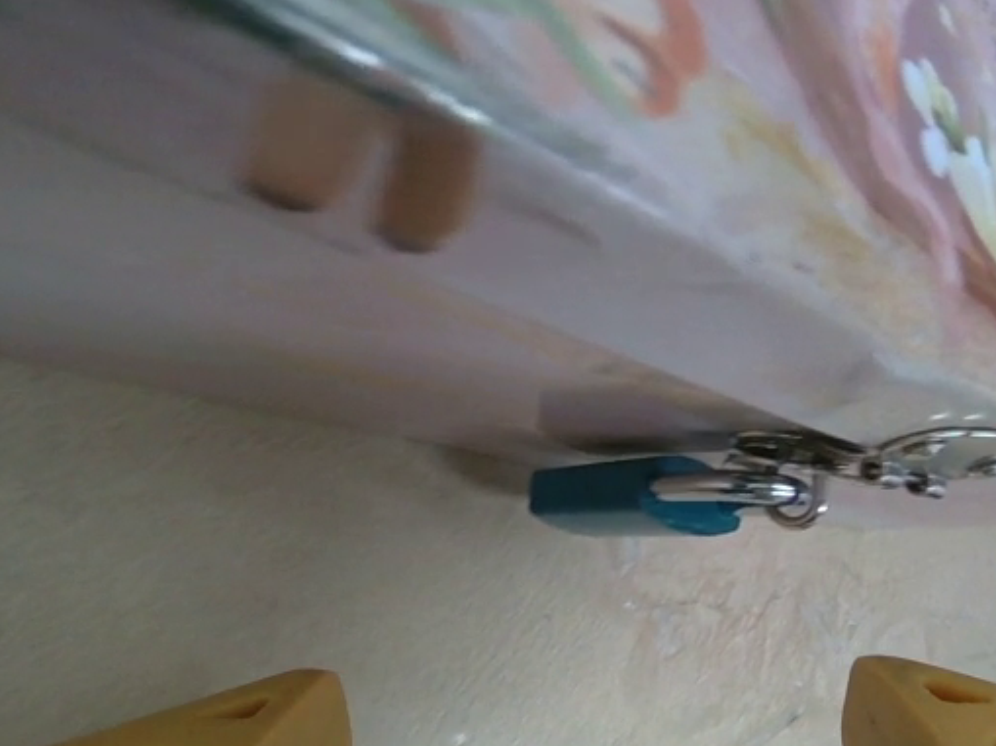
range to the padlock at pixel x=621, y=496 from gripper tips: 29 millimetres
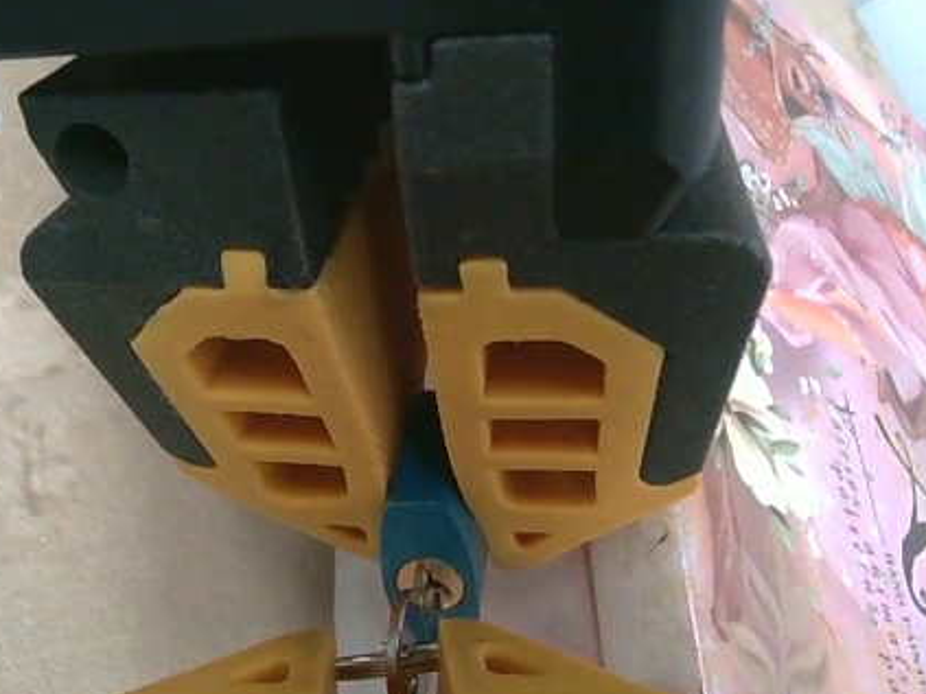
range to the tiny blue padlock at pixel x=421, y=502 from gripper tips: 18 millimetres
